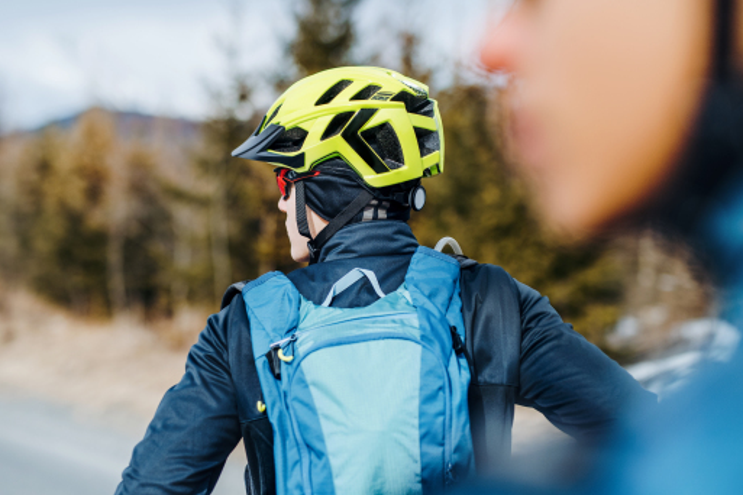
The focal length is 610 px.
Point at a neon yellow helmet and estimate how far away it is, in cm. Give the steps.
Position in the image: (354, 126)
Endpoints: (259, 125), (441, 128)
Size in the image = √((441 - 259)² + (128 - 125)²) = 182 px
Physical size ≈ 26.0 cm
Depth = focal length · physical size / size in the image = 610 · 26.0 / 182 = 87.1 cm
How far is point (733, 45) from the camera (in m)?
0.29
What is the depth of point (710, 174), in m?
0.30
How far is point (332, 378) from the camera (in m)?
0.62
